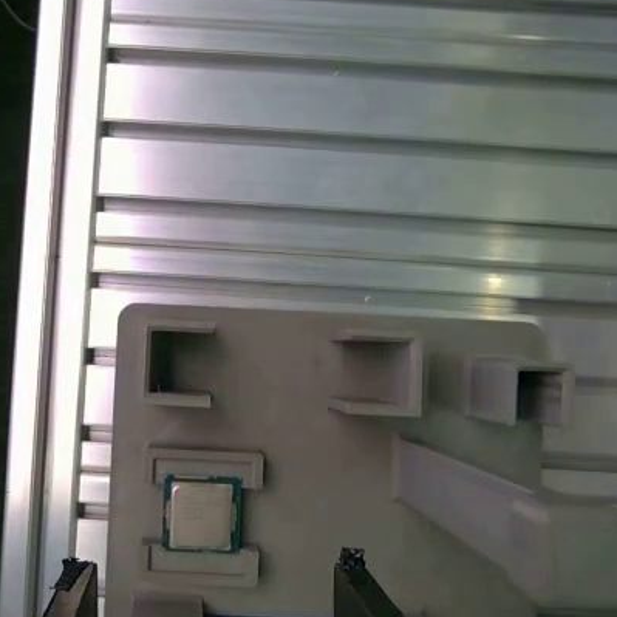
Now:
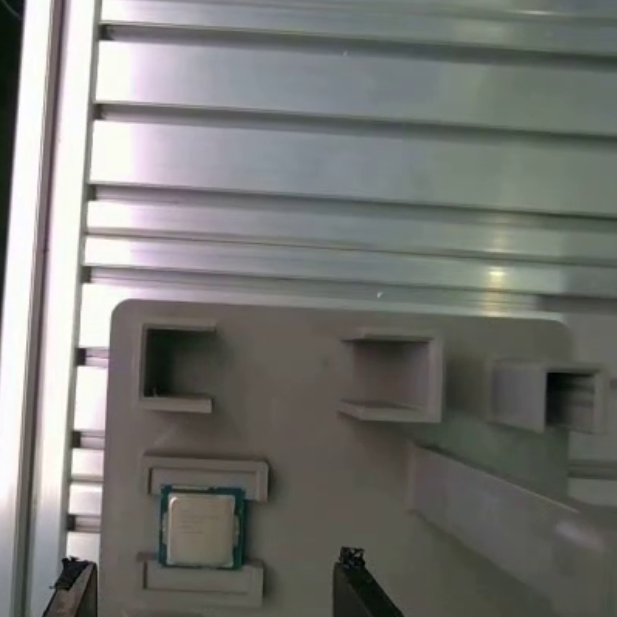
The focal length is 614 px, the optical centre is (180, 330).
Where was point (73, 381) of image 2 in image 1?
[83, 378]
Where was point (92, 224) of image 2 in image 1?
[100, 234]
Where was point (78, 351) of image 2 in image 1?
[87, 351]
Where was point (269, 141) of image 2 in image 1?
[265, 156]
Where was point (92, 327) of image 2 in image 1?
[100, 328]
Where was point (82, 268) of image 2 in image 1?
[91, 274]
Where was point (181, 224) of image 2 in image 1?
[184, 234]
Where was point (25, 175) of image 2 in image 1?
[38, 188]
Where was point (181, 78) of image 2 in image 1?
[184, 97]
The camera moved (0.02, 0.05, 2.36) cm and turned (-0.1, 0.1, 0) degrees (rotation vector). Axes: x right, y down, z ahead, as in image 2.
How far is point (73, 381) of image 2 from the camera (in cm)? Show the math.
Same point in image 1: (83, 378)
Lens distortion: small
Corrected for the turn = (83, 378) rotated by (0.1, -0.1, 0) degrees = (82, 377)
Parallax in x = 82 - 73 = 9 px, too small to triangulate
Depth by eye: about 29.7 cm
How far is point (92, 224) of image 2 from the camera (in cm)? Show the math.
Same point in image 1: (100, 234)
Lens distortion: small
Corrected for the turn = (100, 234) rotated by (0.1, -0.1, 0) degrees = (99, 233)
Parallax in y = 233 - 224 = 9 px, too small to triangulate
Depth by eye: about 29.9 cm
